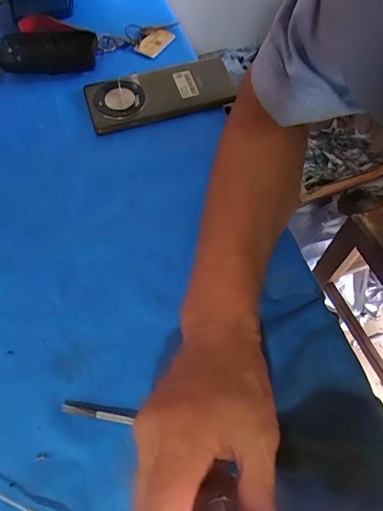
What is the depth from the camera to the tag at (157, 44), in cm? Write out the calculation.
Edges: (142, 55), (167, 30)
Actual size across the view ≈ 4.4 cm
Size in pixels = sqrt((167 - 142)^2 + (55 - 30)^2) = 35 px
Focal length ≈ 370 px
Distance from the camera = focal length * actual size / size in pixels = 370 * 4.4 / 35 = 46.5 cm
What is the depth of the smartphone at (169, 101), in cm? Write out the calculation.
Edges: (89, 113), (232, 79)
Actual size across the view ≈ 16.5 cm
Size in pixels = sqrt((232 - 89)^2 + (113 - 79)^2) = 147 px
Distance from the camera = focal length * actual size / size in pixels = 370 * 16.5 / 147 = 41.5 cm
